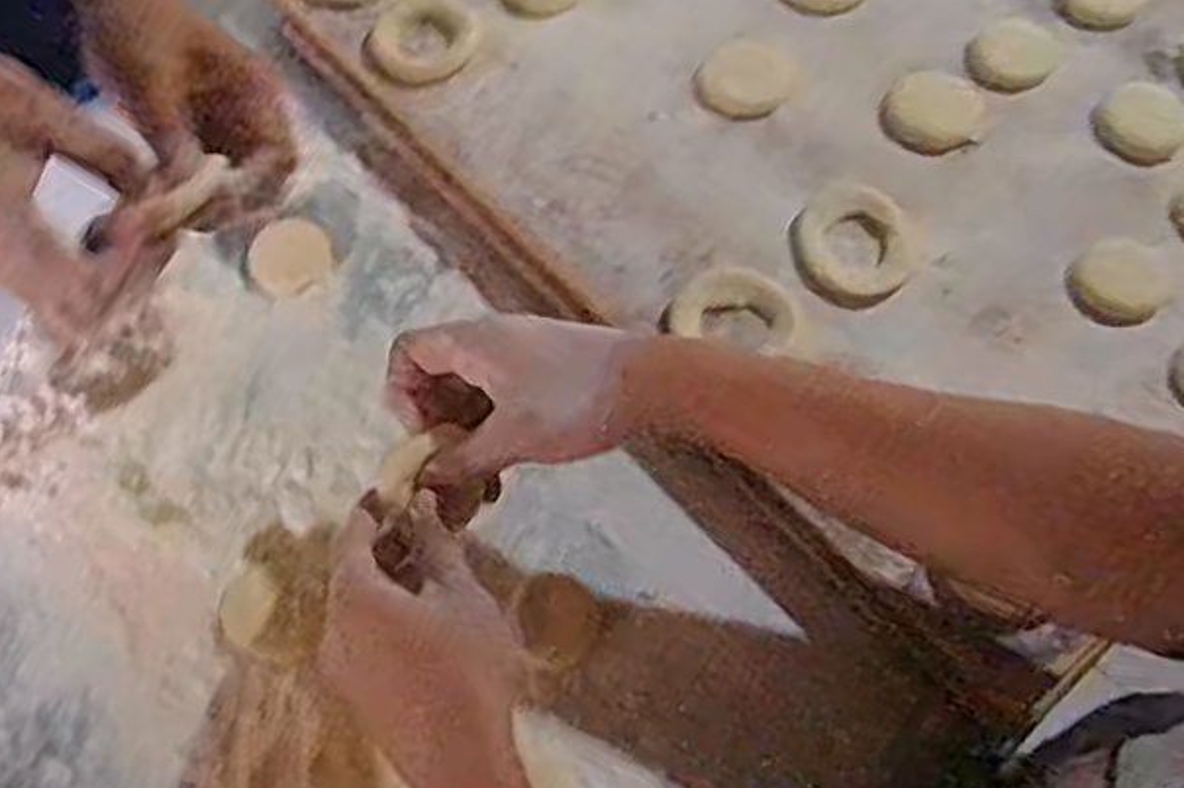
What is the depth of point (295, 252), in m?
0.672
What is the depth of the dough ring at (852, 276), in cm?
63.0
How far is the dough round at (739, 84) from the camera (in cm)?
67.4
